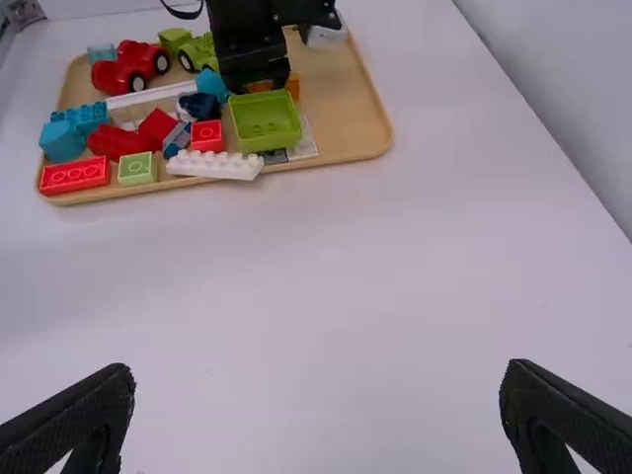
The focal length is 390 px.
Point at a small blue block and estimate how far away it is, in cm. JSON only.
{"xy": [100, 51], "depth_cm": 50.2}
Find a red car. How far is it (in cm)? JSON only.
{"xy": [141, 61], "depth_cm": 48.3}
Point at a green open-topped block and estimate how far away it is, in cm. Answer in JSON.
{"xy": [267, 120], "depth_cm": 40.8}
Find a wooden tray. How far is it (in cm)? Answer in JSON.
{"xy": [341, 104], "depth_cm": 46.6}
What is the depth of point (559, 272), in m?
0.340
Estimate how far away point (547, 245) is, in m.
0.355
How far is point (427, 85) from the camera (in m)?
0.488
